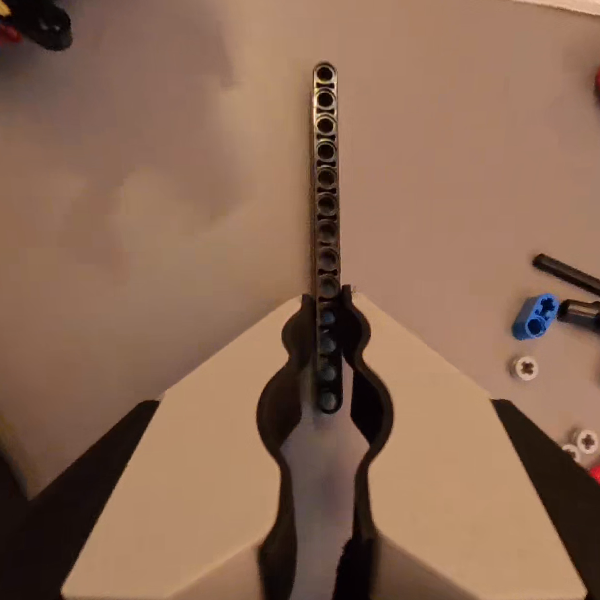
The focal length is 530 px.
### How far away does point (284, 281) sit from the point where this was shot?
approx. 15.9 cm

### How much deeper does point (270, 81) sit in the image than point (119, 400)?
approx. 2.4 cm

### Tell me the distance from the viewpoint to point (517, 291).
approx. 16.9 cm

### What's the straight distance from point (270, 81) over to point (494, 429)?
approx. 12.8 cm

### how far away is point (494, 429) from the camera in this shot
approx. 8.5 cm

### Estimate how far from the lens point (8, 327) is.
approx. 14.6 cm

